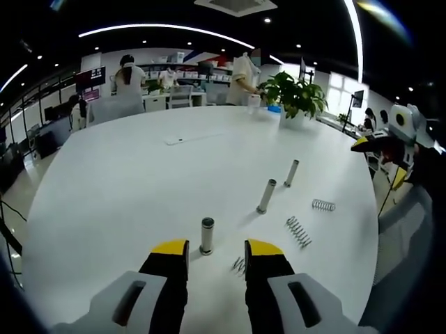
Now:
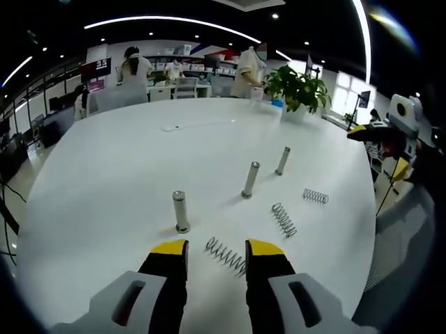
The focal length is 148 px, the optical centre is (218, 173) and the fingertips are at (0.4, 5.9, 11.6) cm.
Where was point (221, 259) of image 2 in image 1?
[240, 271]
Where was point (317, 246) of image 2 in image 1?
[328, 253]
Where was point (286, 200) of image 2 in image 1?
[297, 212]
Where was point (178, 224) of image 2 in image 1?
[201, 246]
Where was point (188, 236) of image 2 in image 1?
[212, 257]
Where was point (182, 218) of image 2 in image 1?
[208, 242]
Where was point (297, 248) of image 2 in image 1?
[310, 257]
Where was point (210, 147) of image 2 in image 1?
[216, 162]
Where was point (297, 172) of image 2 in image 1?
[304, 182]
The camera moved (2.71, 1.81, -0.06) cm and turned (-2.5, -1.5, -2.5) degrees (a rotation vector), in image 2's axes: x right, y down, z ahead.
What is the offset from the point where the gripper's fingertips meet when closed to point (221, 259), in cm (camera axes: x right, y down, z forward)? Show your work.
Same point in image 1: (240, 271)
Lens distortion: too large to triangulate
Estimated depth ≈ 13.8 cm
Right of the camera ≈ 0.3 cm
Down from the camera ≈ 9.1 cm
From the fingertips = (right, down, depth) − fingertips = (0.3, 9.1, 13.8) − (0.4, 5.9, 11.6) = (-0.1, 3.2, 2.2) cm
Between the fingers? no
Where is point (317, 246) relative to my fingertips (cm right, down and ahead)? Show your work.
Same point in image 1: (328, 253)
Lens distortion: too large to triangulate
Estimated depth ≈ 14.9 cm
Right of the camera ≈ 13.4 cm
Down from the camera ≈ 10.0 cm
From the fingertips = (right, down, depth) − fingertips = (13.4, 10.0, 14.9) − (0.4, 5.9, 11.6) = (13.0, 4.1, 3.3) cm
Between the fingers? no
